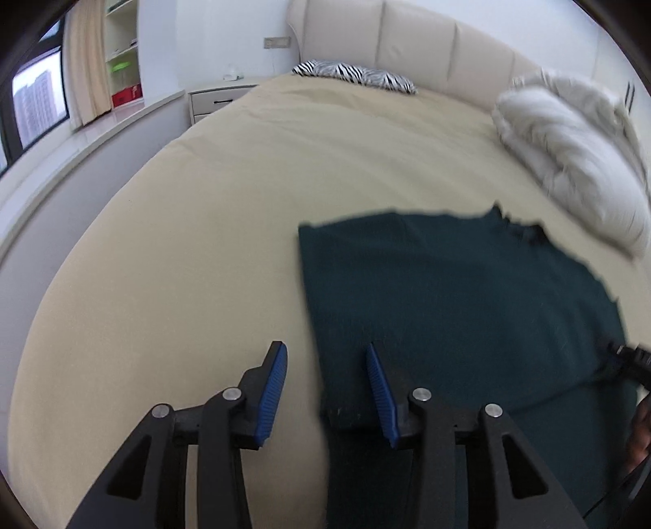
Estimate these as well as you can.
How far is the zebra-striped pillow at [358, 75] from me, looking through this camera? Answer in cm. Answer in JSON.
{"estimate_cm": 82.8}
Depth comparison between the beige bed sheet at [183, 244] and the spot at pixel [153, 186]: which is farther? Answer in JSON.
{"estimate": "spot at pixel [153, 186]"}
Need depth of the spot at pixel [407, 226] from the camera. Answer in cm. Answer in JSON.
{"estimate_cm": 19.5}
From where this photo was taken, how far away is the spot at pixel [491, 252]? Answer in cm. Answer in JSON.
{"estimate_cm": 19.8}
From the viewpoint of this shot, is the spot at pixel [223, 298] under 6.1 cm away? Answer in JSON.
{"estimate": false}
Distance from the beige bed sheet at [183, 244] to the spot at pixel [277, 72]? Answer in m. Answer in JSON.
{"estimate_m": 1.654}
